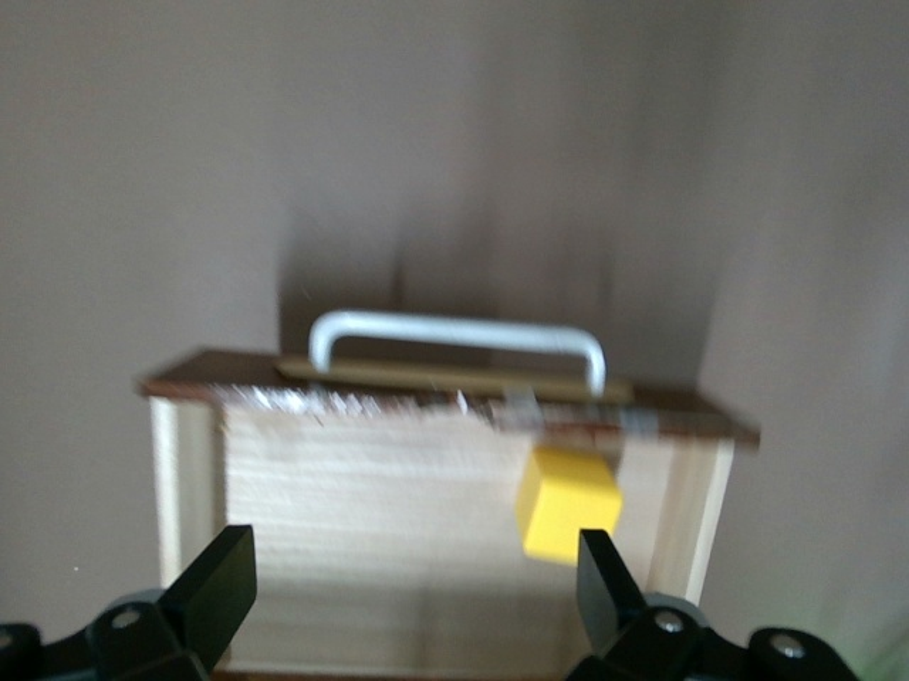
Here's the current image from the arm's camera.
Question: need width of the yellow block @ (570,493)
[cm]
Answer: Somewhere near 6.6 centimeters.

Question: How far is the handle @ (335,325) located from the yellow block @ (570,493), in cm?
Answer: It's about 17.2 centimeters.

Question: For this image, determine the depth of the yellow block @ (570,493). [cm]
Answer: The depth is 33.4 centimeters.

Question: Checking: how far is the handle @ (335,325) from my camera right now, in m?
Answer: 0.307 meters or so.

